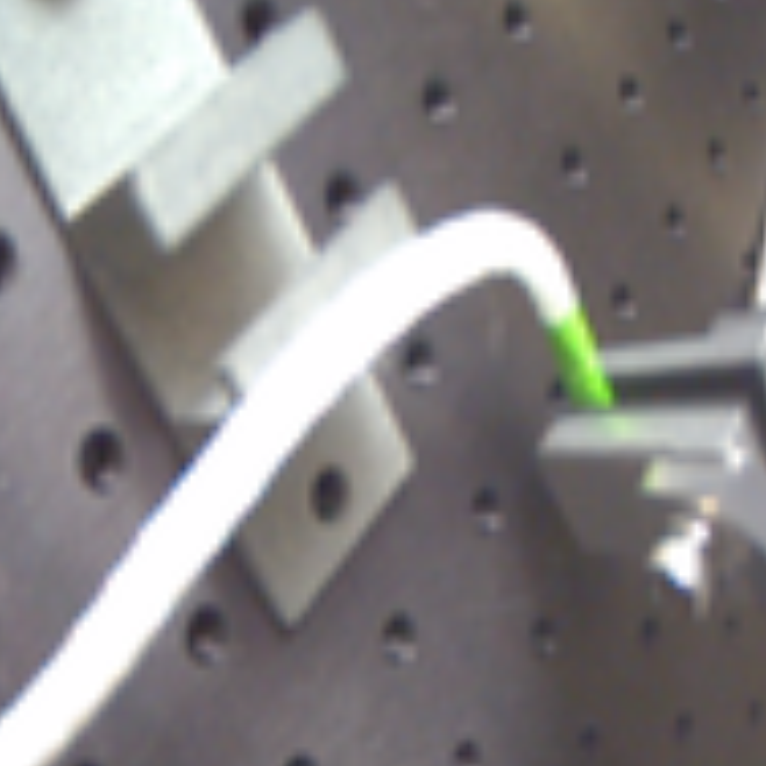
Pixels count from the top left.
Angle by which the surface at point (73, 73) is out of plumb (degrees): 89 degrees
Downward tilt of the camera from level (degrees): 54 degrees
